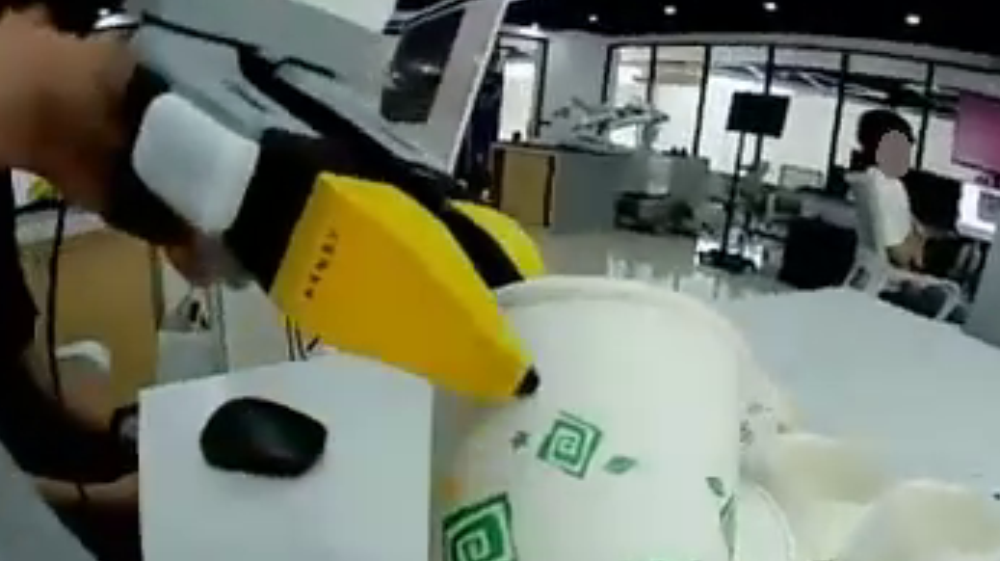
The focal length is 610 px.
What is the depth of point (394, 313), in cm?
10.0
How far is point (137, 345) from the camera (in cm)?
143.0
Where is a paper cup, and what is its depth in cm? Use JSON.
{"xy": [582, 495], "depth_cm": 9.6}
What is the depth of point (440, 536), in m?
0.10
